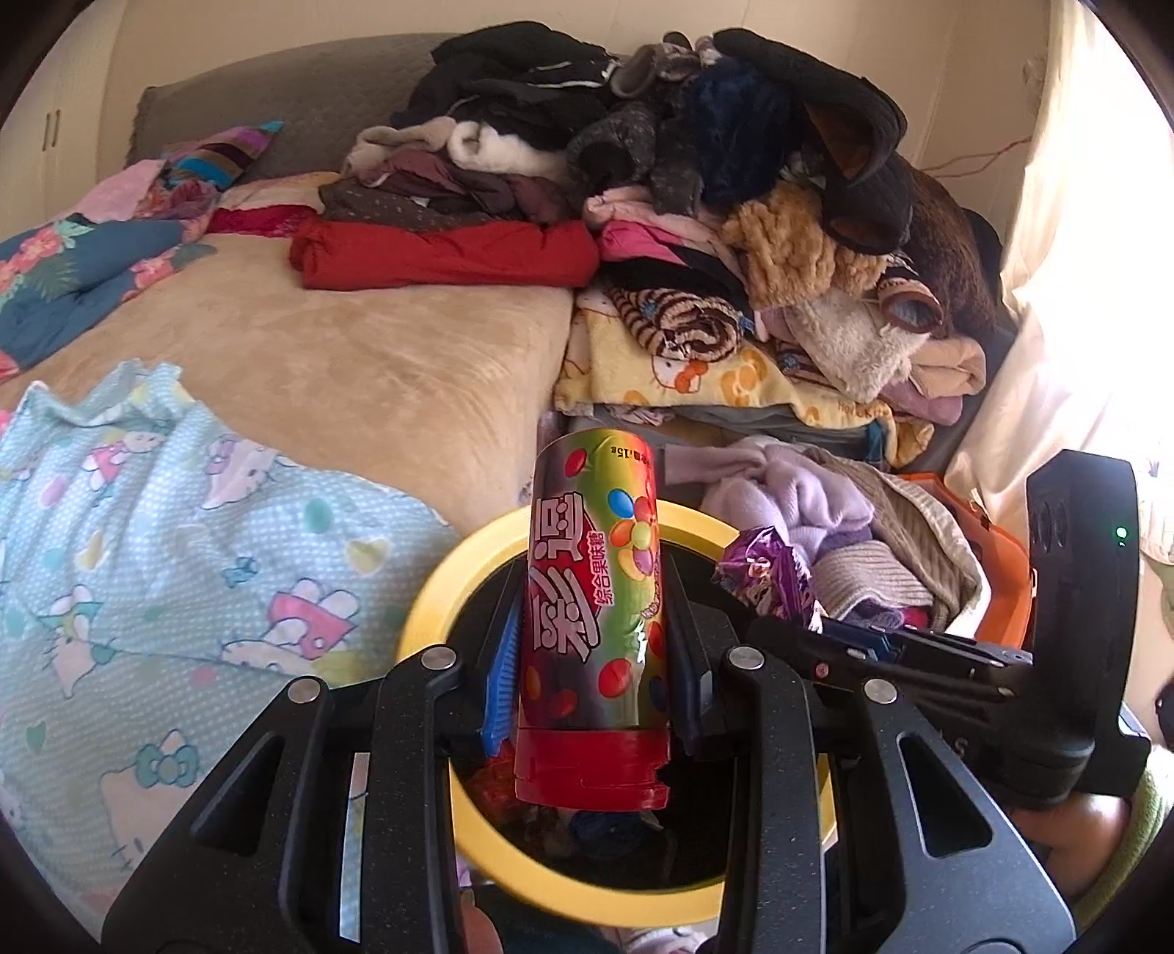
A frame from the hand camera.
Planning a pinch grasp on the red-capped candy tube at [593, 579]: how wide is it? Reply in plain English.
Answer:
The red-capped candy tube at [593, 579] is approximately 31 mm in width.
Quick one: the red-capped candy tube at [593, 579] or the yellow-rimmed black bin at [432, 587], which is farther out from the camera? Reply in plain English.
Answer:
Checking the yellow-rimmed black bin at [432, 587] against the red-capped candy tube at [593, 579], the farther from the camera turns out to be the yellow-rimmed black bin.
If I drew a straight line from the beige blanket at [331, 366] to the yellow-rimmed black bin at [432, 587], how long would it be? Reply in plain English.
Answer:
Measured in 3D, the distance from the beige blanket at [331, 366] to the yellow-rimmed black bin at [432, 587] is 326 mm.
